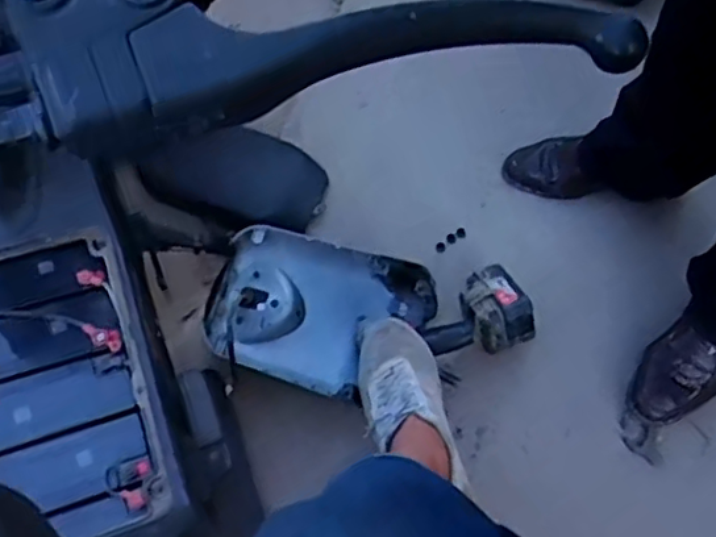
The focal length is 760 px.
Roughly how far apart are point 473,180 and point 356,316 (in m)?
0.281

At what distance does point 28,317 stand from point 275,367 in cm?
32.2

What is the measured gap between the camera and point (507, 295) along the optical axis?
0.995 m

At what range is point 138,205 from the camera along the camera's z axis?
46.86 inches

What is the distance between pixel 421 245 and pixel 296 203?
20.1 centimetres

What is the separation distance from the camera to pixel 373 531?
1.414 ft

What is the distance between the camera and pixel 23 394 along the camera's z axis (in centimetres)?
81.4

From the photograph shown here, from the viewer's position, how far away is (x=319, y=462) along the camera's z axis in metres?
1.025

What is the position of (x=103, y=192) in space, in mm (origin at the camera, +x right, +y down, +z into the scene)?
(-290, -87, 878)

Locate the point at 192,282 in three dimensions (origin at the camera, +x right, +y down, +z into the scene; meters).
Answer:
(-0.249, 0.021, 1.162)

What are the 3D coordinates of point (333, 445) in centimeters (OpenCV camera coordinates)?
(-3.2, 23.4, 101.4)

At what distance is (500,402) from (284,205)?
0.430m

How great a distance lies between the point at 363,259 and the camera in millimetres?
1049

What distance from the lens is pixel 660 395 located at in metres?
1.000

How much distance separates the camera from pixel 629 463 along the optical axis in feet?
3.287

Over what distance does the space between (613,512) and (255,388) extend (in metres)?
0.508

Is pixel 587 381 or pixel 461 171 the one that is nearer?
pixel 587 381

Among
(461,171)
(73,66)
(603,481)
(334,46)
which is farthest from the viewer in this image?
(461,171)

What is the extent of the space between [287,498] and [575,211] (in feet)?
1.891

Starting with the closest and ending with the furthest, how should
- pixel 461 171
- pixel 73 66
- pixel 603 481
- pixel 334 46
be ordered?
pixel 73 66, pixel 334 46, pixel 603 481, pixel 461 171

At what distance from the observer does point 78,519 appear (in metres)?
0.760

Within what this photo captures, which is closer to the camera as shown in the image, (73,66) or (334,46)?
(73,66)
